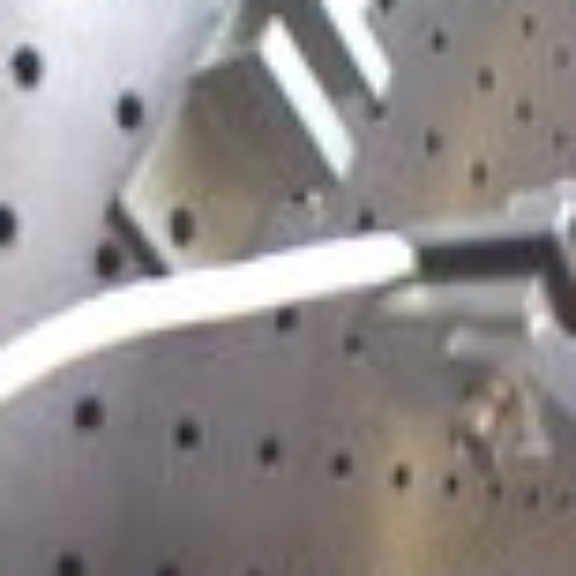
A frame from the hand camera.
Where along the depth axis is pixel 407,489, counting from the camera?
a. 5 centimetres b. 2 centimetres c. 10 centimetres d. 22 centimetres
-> d
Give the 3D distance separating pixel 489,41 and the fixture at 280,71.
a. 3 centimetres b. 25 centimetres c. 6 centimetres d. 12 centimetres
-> d
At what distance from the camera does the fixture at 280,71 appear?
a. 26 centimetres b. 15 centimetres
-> b
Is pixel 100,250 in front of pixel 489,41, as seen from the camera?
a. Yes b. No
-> a
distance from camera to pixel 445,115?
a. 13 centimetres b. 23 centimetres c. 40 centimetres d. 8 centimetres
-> b
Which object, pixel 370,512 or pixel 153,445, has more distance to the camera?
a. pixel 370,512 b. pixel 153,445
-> a
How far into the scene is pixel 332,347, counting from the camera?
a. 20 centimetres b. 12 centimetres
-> a
